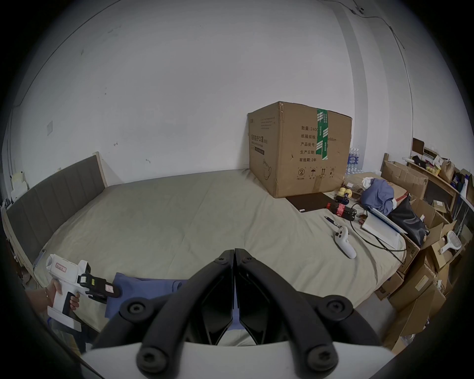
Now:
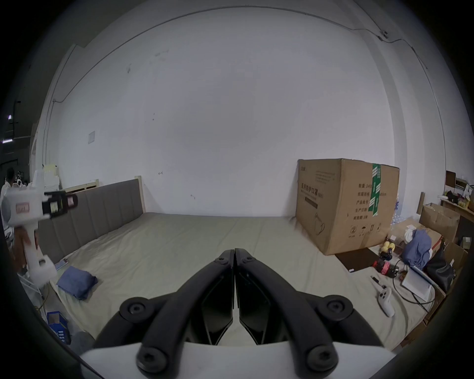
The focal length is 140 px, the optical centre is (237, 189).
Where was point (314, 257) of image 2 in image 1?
[262, 200]
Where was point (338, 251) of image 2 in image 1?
[288, 193]
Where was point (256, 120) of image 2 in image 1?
[204, 78]
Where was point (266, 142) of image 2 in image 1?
[214, 99]
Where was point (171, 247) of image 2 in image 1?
[128, 209]
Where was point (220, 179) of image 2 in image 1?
[172, 139]
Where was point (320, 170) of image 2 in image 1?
[264, 118]
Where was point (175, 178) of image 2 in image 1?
[129, 146]
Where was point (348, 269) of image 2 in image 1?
[298, 209]
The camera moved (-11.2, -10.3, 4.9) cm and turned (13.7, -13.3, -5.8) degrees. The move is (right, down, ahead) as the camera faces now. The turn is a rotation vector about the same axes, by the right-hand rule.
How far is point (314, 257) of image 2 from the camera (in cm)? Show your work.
In image 1: (262, 200)
Lens distortion: too large to triangulate
Estimated depth ≈ 58.5 cm
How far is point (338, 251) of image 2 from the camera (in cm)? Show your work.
In image 1: (288, 193)
Lens distortion: too large to triangulate
Estimated depth ≈ 57.8 cm
